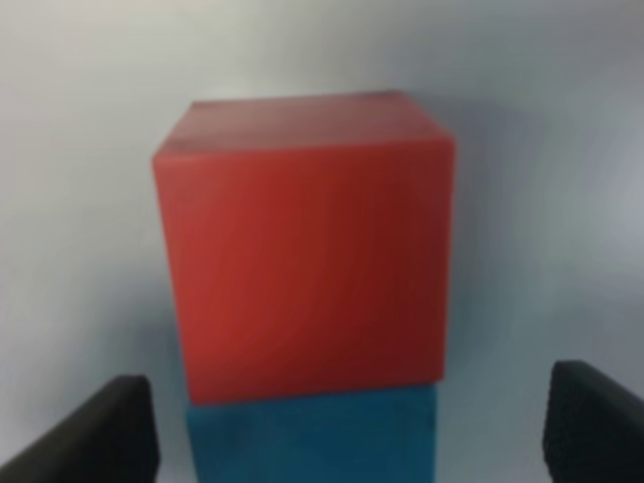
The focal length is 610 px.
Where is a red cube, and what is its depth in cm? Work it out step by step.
Pixel: (303, 243)
Edges: (169, 256), (448, 230)
Apparent size = √((448 - 169)² + (256 - 230)²) = 280 px
Actual size ≈ 4.0 cm
Depth = focal length × actual size / apparent size = 610 × 4.0 / 280 = 8.7 cm
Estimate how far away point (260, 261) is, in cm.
8.8
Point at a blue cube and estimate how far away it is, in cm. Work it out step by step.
Pixel: (313, 438)
Edges: (189, 434), (436, 434)
Apparent size = 436 - 189 = 247 px
Actual size ≈ 4.0 cm
Depth = focal length × actual size / apparent size = 610 × 4.0 / 247 = 9.9 cm
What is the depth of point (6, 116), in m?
0.122
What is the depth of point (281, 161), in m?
0.083
